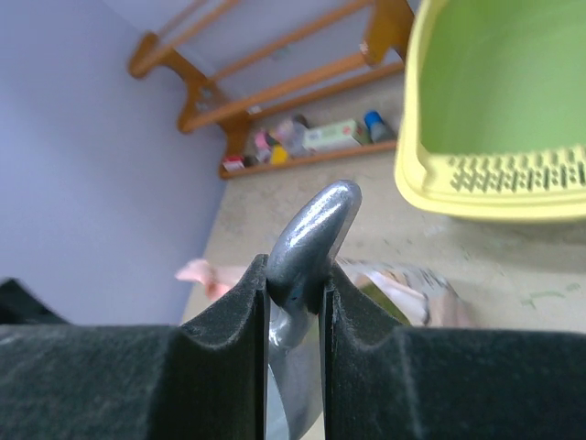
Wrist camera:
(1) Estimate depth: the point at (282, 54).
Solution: 65.9 centimetres
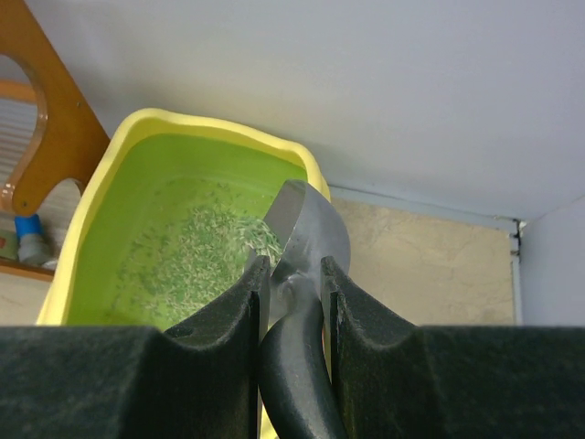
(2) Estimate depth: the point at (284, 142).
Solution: 40.9 centimetres
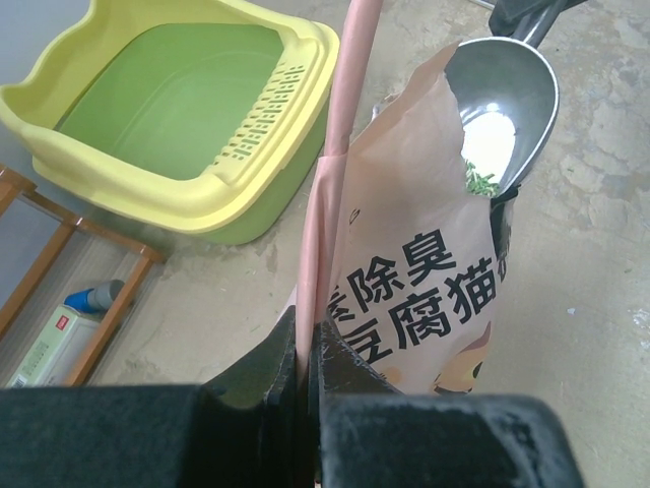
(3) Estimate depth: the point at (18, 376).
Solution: 38.1 centimetres
